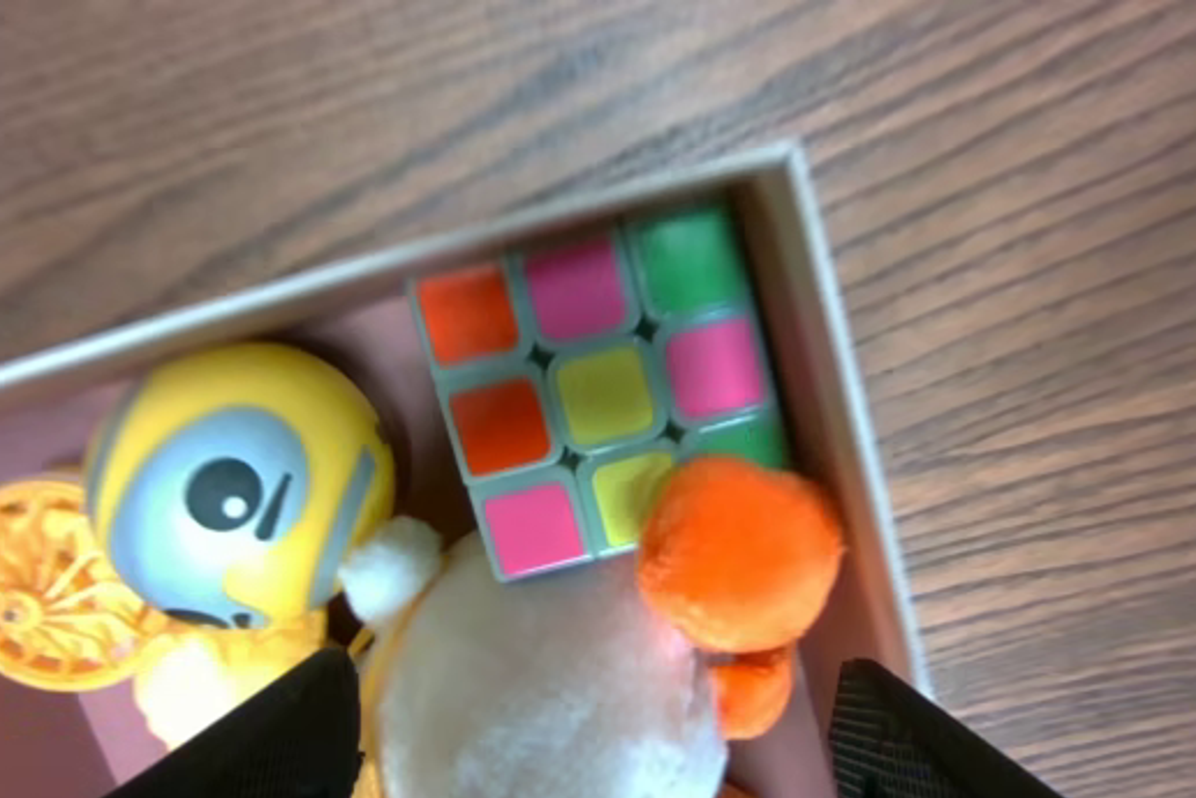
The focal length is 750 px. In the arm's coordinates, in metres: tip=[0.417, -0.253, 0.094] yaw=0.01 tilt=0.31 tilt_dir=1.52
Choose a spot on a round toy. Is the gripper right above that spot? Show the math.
Round toy: at (239, 459)
Spot straight below the gripper: (590, 592)
Gap right in the picture ≈ -0.062 m
Gap up in the picture ≈ 0.020 m
Picture right, in the arm's axes = (cos(yaw), sin(yaw)) = (cos(0.01), sin(0.01)) = (1.000, 0.010)
Picture up, in the arm's axes = (-sin(yaw), cos(yaw)) = (-0.010, 1.000)
Move = gap right × picture right + gap up × picture up = -0.062 × (1.000, 0.010) + 0.020 × (-0.010, 1.000) = (-0.062, 0.019) m
New position = tip + move = (0.417, -0.253) + (-0.062, 0.019) = (0.355, -0.234) m
Length of the move = √((-0.062)² + 0.019²) = 0.065 m
Lined up (within 0.02 m)? 0.065 ≥ 0.02, so no
